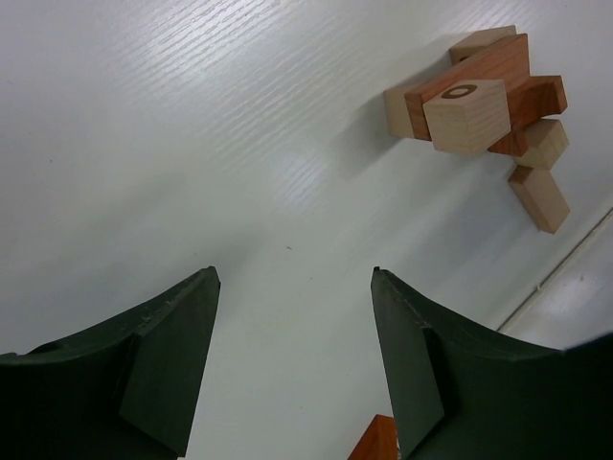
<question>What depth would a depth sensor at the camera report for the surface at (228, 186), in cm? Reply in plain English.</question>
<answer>From the viewpoint of this photo, the surface at (228, 186) is 21.9 centimeters away.</answer>
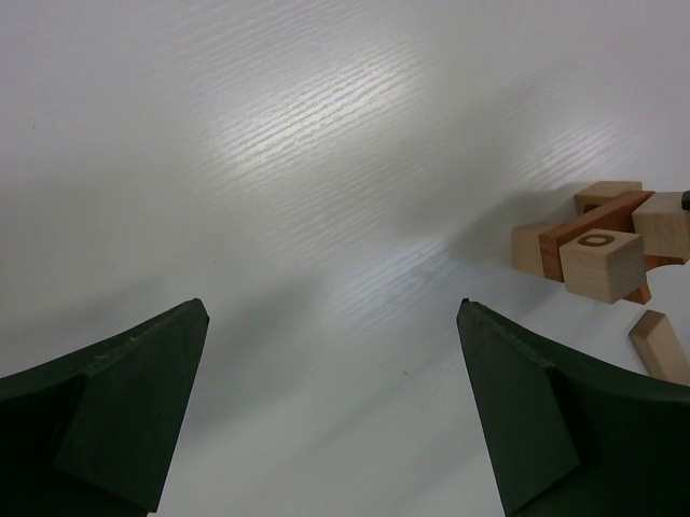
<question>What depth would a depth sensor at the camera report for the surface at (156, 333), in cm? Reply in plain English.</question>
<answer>From the viewpoint of this photo, the surface at (156, 333) is 11.3 centimeters away.</answer>
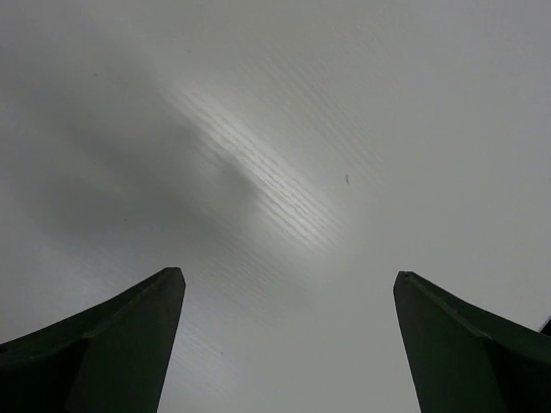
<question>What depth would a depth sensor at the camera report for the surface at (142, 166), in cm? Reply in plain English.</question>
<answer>From the viewpoint of this photo, the surface at (142, 166) is 26.0 centimeters away.</answer>
